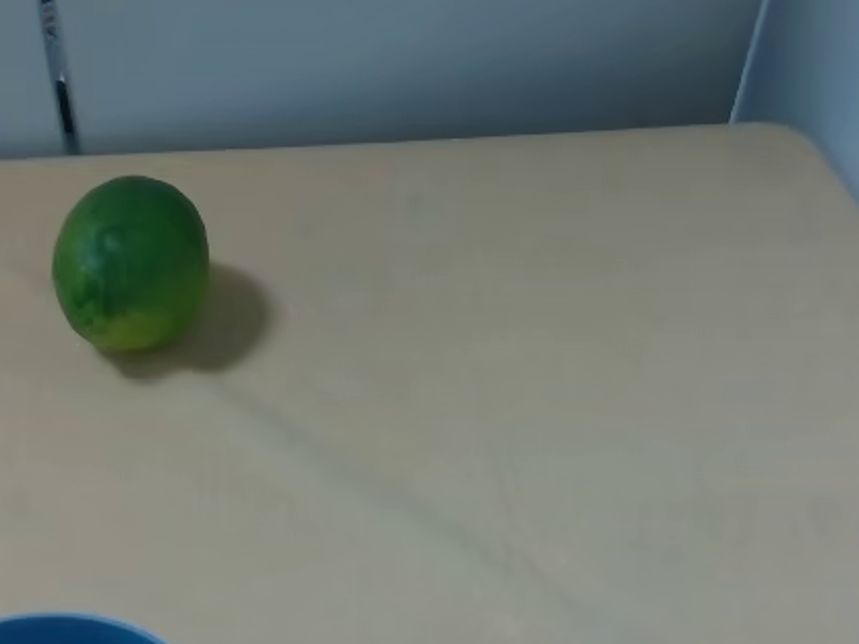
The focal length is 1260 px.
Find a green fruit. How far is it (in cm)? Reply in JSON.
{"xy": [131, 264], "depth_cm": 51.2}
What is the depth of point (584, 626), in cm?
47.3
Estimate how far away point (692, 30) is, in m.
0.75
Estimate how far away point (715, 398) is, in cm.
56.7
